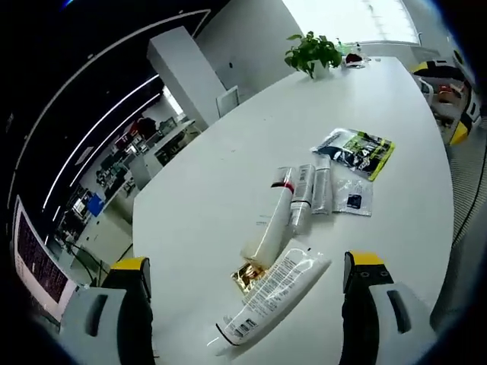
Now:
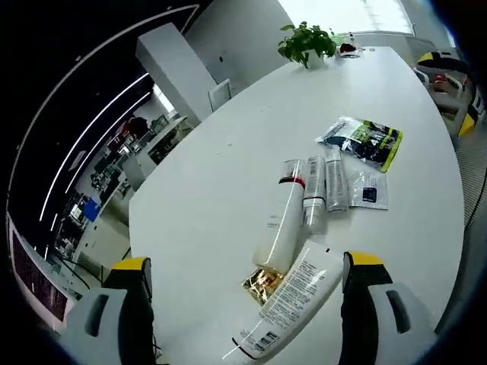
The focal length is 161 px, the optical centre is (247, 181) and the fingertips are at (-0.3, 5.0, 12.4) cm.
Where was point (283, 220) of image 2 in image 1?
[271, 220]
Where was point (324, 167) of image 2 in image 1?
[313, 175]
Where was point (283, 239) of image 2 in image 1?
[270, 237]
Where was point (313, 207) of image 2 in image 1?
[300, 210]
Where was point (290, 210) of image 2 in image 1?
[278, 211]
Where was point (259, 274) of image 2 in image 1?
[247, 268]
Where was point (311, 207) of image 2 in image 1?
[298, 209]
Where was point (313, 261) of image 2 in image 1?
[294, 258]
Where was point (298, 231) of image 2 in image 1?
[284, 230]
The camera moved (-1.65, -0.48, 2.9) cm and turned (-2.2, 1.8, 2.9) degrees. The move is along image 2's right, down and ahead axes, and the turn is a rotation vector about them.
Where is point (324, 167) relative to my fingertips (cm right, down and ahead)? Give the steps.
Same point in image 1: (313, 175)
Lens distortion: too large to triangulate
Depth ≈ 21.8 cm
Right of the camera ≈ 11.4 cm
Down from the camera ≈ -2.1 cm
From the fingertips = (right, down, depth) - fingertips = (11.4, -2.1, 21.8) - (-0.3, 5.0, 12.4) = (11.7, -7.1, 9.4) cm
Is that point where the fingertips would close? no
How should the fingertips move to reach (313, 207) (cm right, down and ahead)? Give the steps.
Same point in image 1: (300, 210)
Lens distortion: too large to triangulate
Depth ≈ 18.9 cm
Right of the camera ≈ 8.4 cm
Down from the camera ≈ 3.3 cm
From the fingertips = (right, down, depth) - fingertips = (8.4, 3.3, 18.9) - (-0.3, 5.0, 12.4) = (8.7, -1.7, 6.5) cm
Is that point where the fingertips would close? no
